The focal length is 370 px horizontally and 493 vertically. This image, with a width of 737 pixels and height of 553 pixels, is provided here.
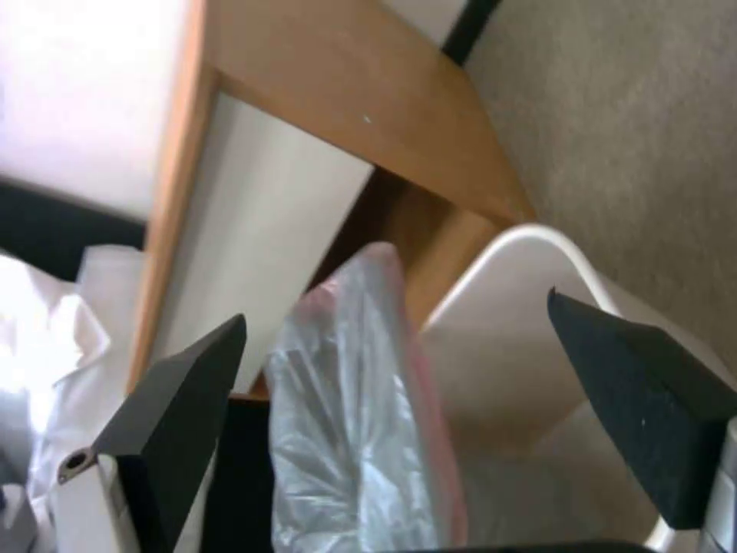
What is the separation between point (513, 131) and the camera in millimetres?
581

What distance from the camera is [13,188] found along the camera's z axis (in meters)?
0.631

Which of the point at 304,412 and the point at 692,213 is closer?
the point at 304,412

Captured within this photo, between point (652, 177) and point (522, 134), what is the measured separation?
0.628 feet

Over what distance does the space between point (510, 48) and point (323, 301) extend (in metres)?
0.498

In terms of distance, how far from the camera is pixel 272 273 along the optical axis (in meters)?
0.418

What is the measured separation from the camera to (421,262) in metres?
0.591

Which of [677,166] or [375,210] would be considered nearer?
[677,166]

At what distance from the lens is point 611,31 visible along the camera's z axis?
47.9 cm

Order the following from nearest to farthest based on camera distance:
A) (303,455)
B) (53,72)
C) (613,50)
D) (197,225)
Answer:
1. (303,455)
2. (197,225)
3. (613,50)
4. (53,72)

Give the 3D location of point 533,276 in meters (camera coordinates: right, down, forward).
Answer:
(0.113, -0.001, 0.260)

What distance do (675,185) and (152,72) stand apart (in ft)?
2.343

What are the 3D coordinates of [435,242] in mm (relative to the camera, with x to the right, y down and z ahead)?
(99, -41, 572)

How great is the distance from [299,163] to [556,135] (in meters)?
0.378

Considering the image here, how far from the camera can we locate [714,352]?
1.138 ft

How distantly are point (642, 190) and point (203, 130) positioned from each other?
1.508 feet

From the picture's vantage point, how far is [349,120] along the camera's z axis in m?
0.352

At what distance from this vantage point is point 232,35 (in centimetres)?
30.5

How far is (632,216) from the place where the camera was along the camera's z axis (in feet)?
1.404

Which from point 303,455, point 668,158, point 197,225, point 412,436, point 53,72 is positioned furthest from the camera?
point 53,72

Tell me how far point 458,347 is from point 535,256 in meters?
0.089

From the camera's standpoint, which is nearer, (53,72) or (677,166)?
(677,166)

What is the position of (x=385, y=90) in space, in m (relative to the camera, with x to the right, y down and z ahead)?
(0.017, -0.163, 0.433)
